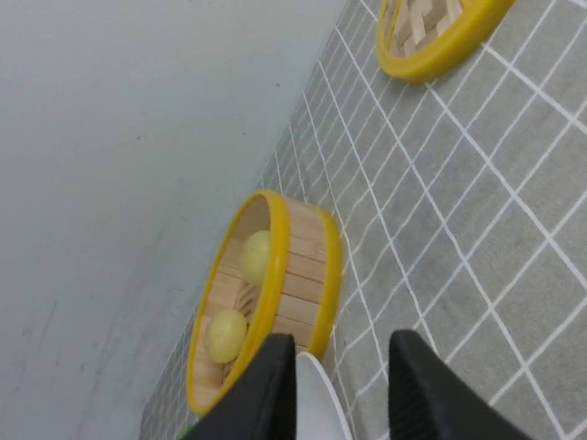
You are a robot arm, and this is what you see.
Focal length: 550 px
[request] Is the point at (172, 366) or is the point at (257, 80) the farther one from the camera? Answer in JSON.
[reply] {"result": "point at (172, 366)"}
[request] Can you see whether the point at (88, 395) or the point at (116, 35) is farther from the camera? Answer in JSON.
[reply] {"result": "point at (88, 395)"}
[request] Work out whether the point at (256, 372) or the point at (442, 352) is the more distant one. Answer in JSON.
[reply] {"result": "point at (442, 352)"}
